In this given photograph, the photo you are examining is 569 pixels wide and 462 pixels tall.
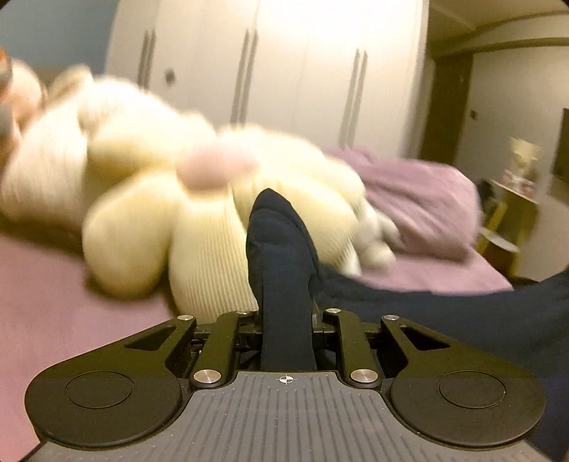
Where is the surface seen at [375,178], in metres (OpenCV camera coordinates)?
(0.241, -0.156, 0.691)

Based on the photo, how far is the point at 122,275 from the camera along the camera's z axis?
0.334 meters

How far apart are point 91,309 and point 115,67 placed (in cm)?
207.5

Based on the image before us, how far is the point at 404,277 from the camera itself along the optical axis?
0.561m

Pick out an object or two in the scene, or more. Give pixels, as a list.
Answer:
- bed (54, 284)
- navy garment (281, 249)

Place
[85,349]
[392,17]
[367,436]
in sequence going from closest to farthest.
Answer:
[367,436] < [85,349] < [392,17]

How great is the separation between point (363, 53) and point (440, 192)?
1.490 m

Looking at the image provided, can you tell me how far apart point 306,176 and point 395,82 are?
177.2 cm

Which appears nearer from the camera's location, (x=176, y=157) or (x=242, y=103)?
(x=176, y=157)

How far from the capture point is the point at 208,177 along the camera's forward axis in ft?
1.263

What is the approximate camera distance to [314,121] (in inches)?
69.22

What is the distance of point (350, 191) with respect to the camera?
437 mm

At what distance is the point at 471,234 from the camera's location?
0.632 meters

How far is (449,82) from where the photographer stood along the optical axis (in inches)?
100.14

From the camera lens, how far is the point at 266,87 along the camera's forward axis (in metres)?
1.643

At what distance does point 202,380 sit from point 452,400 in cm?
6.2

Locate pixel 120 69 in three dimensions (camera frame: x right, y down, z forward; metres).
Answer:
(-1.282, -1.286, 1.460)

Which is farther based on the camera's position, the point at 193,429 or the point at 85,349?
the point at 85,349
